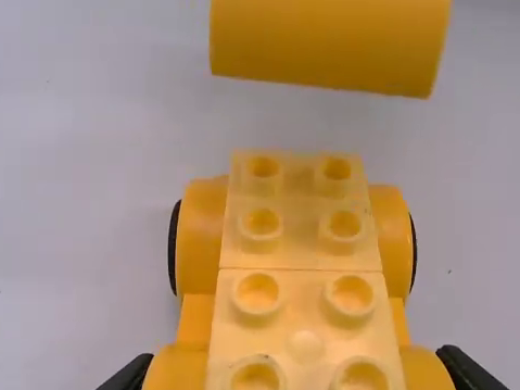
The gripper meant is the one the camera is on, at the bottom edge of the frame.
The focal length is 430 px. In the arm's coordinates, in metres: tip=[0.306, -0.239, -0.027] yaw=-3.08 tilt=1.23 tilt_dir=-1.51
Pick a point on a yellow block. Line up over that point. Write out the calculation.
Yellow block: at (330, 22)
Where the gripper would land: (292, 375)
Gap right in the image ~ 0.007 m
Gap up in the image ~ 0.028 m
Image right, in the arm's axes = (cos(yaw), sin(yaw)) = (cos(-3.08), sin(-3.08)) = (-0.998, -0.062)
Image up, in the arm's axes = (-sin(yaw), cos(yaw)) = (0.062, -0.998)
Move = gap right * image right + gap up * image up = 0.007 * (-0.998, -0.062) + 0.028 * (0.062, -0.998) = (-0.005, -0.028) m
Goal = tip + move = (0.306, -0.239) + (-0.005, -0.028) = (0.301, -0.267) m
Length of the move = sqrt((-0.005)**2 + (-0.028)**2) = 0.028 m
Lined up before moving (within 0.02 m)? 0.028 >= 0.02, so no
